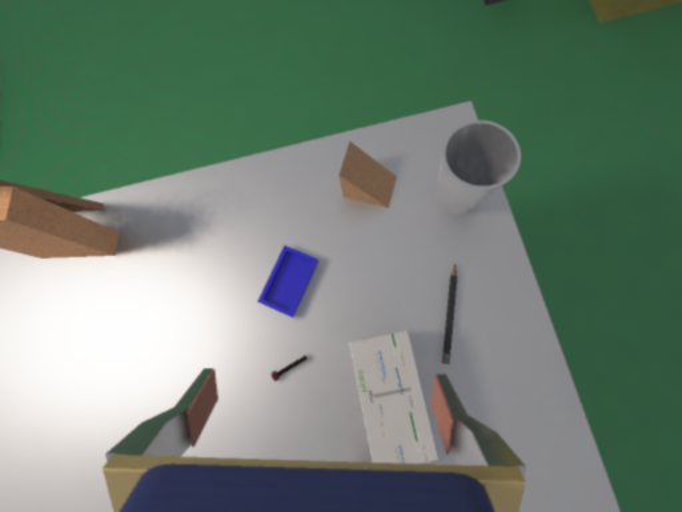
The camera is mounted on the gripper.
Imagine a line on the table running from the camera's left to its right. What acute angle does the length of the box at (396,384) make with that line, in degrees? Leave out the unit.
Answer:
79
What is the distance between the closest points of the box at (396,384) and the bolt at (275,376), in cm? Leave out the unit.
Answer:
5.0
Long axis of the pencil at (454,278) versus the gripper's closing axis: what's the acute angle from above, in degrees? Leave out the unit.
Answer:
82
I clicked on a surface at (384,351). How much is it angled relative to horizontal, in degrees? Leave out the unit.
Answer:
0
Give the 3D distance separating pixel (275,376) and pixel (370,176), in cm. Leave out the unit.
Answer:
24.0
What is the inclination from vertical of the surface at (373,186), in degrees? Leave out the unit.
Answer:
44
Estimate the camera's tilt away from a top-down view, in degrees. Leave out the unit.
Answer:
14
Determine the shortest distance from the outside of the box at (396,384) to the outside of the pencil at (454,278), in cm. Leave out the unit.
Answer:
3.2
